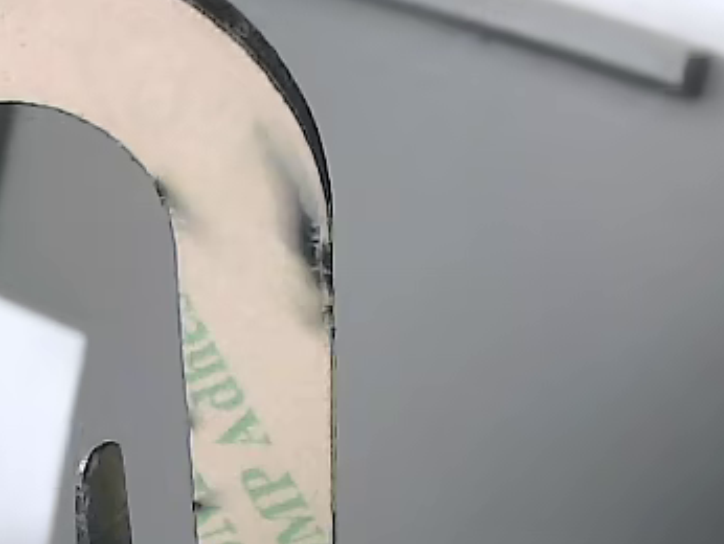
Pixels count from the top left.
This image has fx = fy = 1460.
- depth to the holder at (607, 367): 24 centimetres
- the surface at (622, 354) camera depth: 24 centimetres
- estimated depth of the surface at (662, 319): 24 centimetres
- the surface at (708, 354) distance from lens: 23 centimetres
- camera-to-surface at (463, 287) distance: 25 centimetres
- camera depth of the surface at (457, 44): 23 centimetres
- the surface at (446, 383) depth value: 25 centimetres
